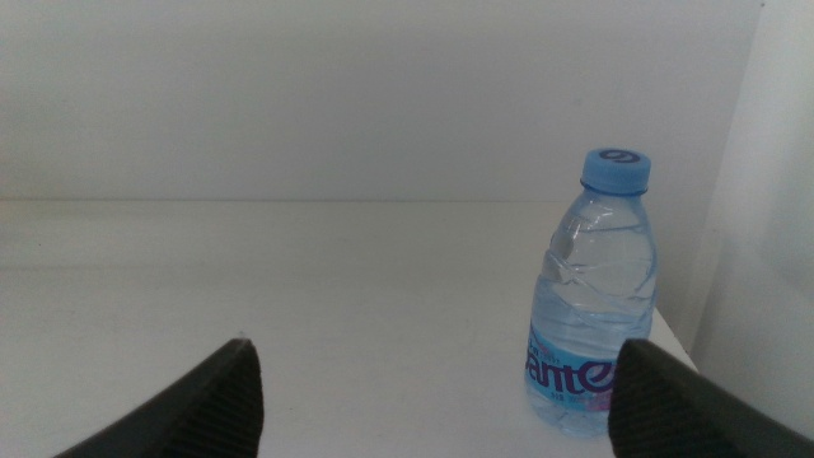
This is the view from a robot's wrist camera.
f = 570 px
Query: Does reaching the bottle mean moving the hand left or right?
Result: right
Query: In the end effector's frame, what is the left/right and up/down move toward the blue cap (centimetres)?
Result: right 9.2, then up 0.3
Query: Going 8 centimetres along the direction the fingers point: short of the blue cap still? Return a boolean.
Result: true
